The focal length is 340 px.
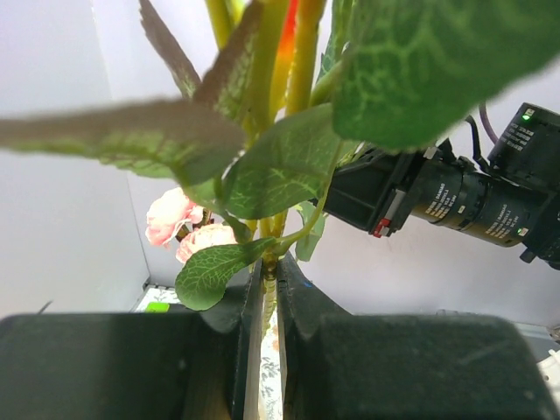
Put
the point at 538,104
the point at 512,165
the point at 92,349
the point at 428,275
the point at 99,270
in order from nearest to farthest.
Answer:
the point at 92,349, the point at 512,165, the point at 538,104, the point at 99,270, the point at 428,275

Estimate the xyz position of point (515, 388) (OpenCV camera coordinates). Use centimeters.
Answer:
(2.1, 1.5, 2.9)

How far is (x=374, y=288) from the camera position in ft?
2.681

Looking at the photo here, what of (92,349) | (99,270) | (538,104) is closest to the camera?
(92,349)

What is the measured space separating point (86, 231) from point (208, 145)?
69.8 centimetres

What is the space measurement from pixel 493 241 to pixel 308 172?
0.979 feet

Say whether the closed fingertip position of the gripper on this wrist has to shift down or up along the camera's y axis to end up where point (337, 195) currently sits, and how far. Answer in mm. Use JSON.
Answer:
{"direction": "up", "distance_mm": 34}

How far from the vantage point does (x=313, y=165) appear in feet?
0.267

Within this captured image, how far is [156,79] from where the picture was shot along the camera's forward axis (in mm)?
657

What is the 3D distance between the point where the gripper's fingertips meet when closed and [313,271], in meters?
0.686

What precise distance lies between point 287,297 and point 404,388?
0.061 meters

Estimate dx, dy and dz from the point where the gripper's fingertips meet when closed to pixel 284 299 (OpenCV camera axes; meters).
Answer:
(0.004, 0.004, -0.060)

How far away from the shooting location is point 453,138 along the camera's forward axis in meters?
0.644

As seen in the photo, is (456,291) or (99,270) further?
(456,291)

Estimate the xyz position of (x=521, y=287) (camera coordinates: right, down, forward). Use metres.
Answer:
(0.555, 0.166, 0.756)

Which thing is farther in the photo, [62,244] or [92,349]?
[62,244]

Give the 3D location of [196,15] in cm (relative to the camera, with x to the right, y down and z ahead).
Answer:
(-13.0, -33.5, 57.6)

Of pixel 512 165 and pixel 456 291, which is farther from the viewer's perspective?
pixel 456 291

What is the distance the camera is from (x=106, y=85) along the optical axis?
680 millimetres

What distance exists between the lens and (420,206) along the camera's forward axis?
11.75 inches

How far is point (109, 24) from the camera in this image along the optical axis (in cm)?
62.1

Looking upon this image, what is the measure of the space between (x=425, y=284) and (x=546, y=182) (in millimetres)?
580

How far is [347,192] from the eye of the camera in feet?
1.027

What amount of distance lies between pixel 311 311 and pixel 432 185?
0.816 feet

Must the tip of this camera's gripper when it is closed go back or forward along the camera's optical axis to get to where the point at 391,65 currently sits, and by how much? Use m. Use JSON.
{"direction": "back", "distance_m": 0.105}

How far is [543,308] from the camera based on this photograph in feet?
2.538

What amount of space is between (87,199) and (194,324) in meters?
0.715
